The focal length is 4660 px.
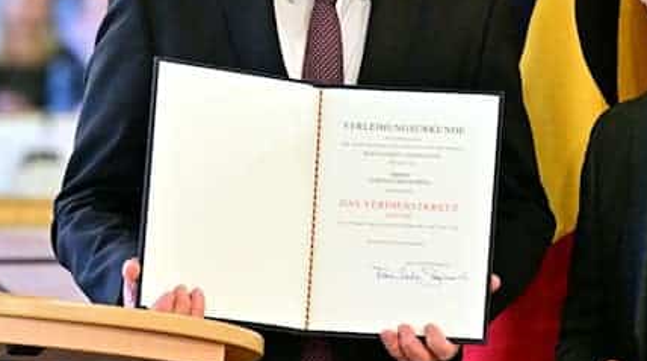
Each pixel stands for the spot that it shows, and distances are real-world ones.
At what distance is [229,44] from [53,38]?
6.62 meters

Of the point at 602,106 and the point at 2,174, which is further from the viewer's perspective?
the point at 2,174

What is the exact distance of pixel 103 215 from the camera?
7.34 meters

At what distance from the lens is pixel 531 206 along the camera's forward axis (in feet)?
25.0

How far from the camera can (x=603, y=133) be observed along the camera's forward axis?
312 inches

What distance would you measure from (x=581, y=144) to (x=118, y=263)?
173 centimetres

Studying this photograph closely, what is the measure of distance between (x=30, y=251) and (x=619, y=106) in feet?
17.6

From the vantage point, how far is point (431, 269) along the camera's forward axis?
7.18 meters

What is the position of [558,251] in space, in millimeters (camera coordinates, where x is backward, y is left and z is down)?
(-8622, -434, 131)

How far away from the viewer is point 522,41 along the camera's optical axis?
8.75 m

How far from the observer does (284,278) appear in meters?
7.14

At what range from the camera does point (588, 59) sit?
28.4 ft

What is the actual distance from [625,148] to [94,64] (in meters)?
0.90

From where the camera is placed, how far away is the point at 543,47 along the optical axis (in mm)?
8702

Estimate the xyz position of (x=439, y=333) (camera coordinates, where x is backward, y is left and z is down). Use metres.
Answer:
(-7.07, -0.17, 0.23)

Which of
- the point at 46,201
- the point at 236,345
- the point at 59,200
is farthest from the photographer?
the point at 46,201

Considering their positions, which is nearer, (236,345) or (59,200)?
(236,345)

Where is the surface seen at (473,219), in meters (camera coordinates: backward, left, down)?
(-7.23, -0.23, 0.06)

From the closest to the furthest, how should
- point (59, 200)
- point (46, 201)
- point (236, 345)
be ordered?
point (236, 345)
point (59, 200)
point (46, 201)

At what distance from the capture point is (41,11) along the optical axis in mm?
14176

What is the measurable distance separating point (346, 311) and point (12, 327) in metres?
1.52

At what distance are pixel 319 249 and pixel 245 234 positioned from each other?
0.46 feet
